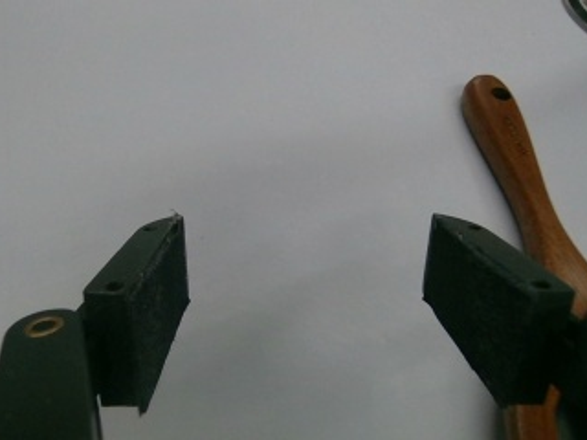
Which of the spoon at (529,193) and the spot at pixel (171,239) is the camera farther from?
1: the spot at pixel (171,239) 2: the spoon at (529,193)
2: the spoon at (529,193)
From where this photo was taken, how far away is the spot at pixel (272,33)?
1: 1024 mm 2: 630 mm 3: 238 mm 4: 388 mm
3: 238 mm
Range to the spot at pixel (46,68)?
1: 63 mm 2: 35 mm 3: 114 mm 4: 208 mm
4: 208 mm
